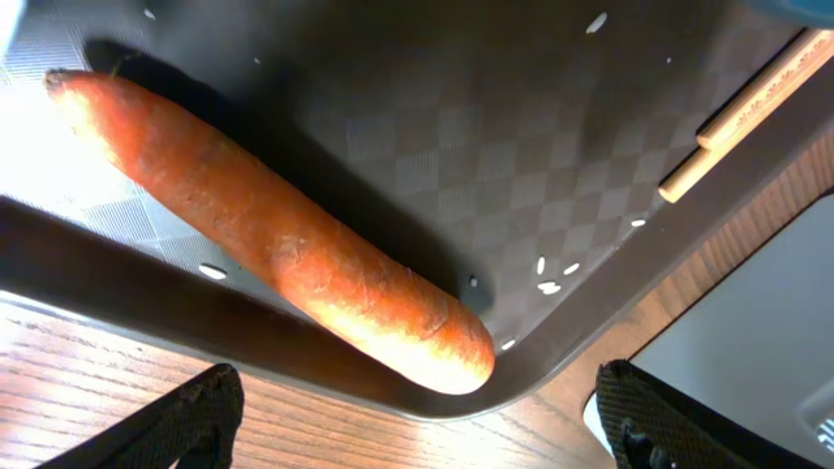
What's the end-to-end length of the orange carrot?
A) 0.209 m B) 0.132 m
B
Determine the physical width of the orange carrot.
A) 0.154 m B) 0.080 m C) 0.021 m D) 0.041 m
C
